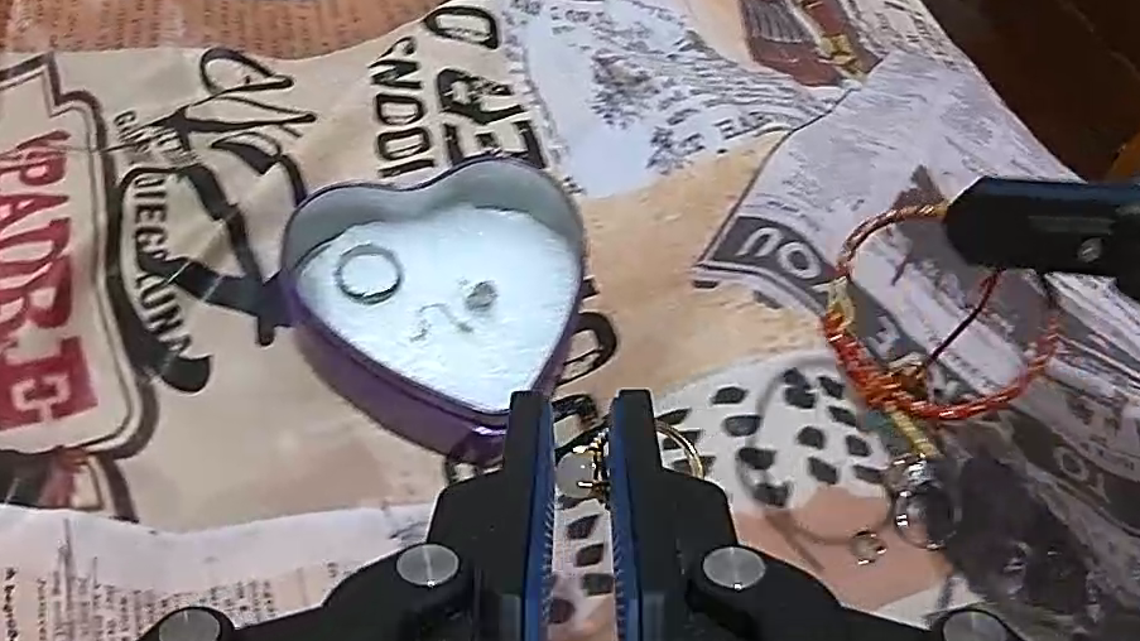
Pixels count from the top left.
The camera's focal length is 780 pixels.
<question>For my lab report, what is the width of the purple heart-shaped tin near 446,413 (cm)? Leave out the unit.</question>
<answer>9.6</answer>
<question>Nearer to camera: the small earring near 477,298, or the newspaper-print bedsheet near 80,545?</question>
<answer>newspaper-print bedsheet</answer>
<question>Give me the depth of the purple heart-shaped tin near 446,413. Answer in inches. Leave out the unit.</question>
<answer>8.5</answer>
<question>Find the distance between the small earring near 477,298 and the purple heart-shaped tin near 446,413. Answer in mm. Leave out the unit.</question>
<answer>44</answer>
